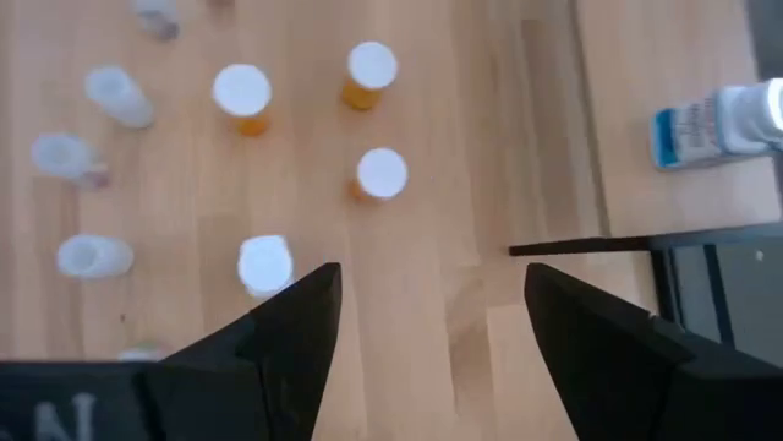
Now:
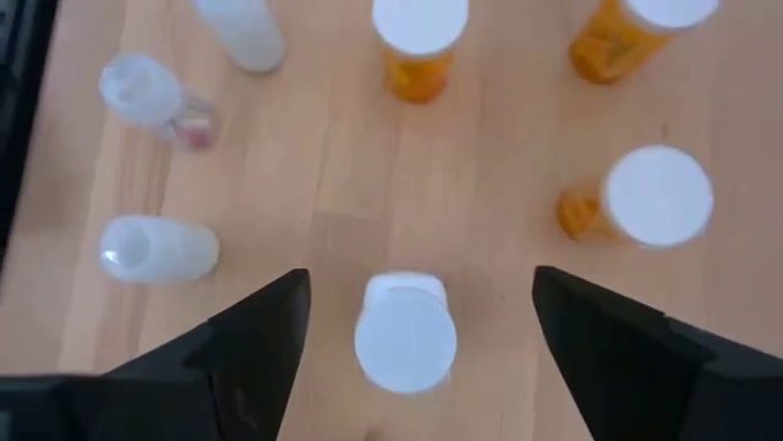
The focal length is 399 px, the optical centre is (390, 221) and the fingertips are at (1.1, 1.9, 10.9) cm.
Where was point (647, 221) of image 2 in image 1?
[380, 186]
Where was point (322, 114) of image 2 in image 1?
[190, 152]
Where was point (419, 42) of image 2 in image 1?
[246, 109]
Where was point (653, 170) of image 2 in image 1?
[378, 161]
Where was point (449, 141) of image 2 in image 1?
[278, 157]
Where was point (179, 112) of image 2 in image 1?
[89, 166]
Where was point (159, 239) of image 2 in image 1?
[103, 249]
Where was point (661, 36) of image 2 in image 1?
[376, 91]
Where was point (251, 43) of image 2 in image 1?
[134, 113]
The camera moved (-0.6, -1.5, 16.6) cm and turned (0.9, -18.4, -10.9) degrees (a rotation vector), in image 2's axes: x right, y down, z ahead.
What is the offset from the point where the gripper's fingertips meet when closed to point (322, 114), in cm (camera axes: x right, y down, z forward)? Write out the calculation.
In image 1: (190, 152)
Lens distortion: small
Corrected for the turn = (190, 152) rotated by (-0.9, 18.4, 10.9) degrees = (346, 143)
Parallax in y = 143 - 114 = 29 px
Pixels from centre = 143 - 221 = -78 px
Depth = (focal length · move down - pixels from centre · move ahead) / parallax = (399 · (-1.5) - (-78) · 16.6) / 29 = (-598.5 - (-1294.8)) / 29 = 696.3 / 29 = 24.0 cm
Right of the camera = (x - centre x) · depth / focal length = (322 - 390) · 24.0 / 399 = -4.1 cm
Down from the camera = (y - centre y) · depth / focal length = (114 - 221) · 24.0 / 399 = -6.4 cm
From the fingertips = (right, down, depth) - fingertips = (-4.1, -6.4, 24.0) - (1.1, 1.9, 10.9) = (-5.2, -8.3, 13.1) cm
Would the fingertips close on that exact spot? no
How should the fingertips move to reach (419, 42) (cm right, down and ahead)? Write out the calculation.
In image 1: (246, 109)
Lens distortion: small
Corrected for the turn = (246, 109) rotated by (-0.9, 18.4, 10.9) degrees = (401, 109)
Parallax in y = 109 - 42 = 67 px
Pixels from centre = 109 - 221 = -112 px
Depth = (focal length · move down - pixels from centre · move ahead) / parallax = (399 · (-1.5) - (-112) · 16.6) / 67 = (-598.5 - (-1859.2)) / 67 = 1260.7 / 67 = 18.8 cm
Right of the camera = (x - centre x) · depth / focal length = (419 - 390) · 18.8 / 399 = 1.4 cm
Down from the camera = (y - centre y) · depth / focal length = (42 - 221) · 18.8 / 399 = -8.4 cm
From the fingertips = (right, down, depth) - fingertips = (1.4, -8.4, 18.8) - (1.1, 1.9, 10.9) = (0.3, -10.3, 7.9) cm
Would the fingertips close on that exact spot? no
